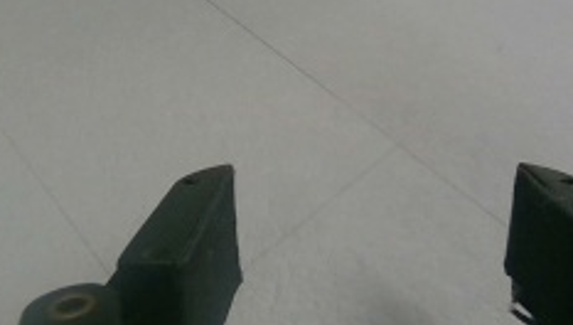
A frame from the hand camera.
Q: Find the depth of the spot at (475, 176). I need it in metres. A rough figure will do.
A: Somewhere near 0.16m.
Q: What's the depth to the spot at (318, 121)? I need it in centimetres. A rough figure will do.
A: Looks like 18cm.
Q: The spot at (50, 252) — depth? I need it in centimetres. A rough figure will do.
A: 16cm.
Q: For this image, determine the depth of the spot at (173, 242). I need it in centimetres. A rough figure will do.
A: The spot at (173, 242) sits about 8cm away.
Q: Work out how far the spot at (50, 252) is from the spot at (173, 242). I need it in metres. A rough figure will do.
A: The distance is about 0.10m.
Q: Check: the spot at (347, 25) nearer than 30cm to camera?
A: yep
